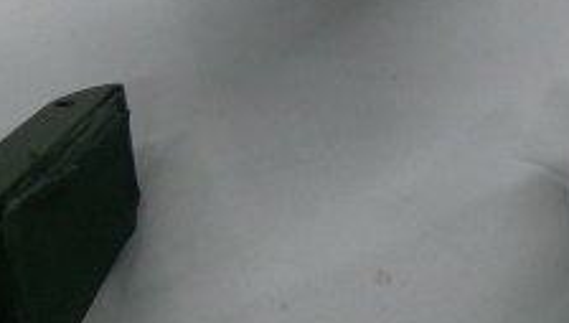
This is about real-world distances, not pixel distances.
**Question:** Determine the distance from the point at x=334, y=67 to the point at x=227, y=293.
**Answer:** Straight line: 1.9 in.

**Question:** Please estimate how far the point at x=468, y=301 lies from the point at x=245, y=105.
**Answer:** About 2.2 in, straight-line.

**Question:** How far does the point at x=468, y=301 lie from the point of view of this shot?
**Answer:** 3.7 in, roughly.

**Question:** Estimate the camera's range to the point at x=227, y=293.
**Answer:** Estimated at 3.9 in.

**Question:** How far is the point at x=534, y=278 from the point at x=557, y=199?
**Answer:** Straight line: 0.6 in.

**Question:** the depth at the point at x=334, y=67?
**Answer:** Close to 4.4 in.

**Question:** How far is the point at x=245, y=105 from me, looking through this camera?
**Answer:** Roughly 4.4 in from the viewpoint.

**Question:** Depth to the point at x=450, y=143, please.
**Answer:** 4.1 in from the camera.

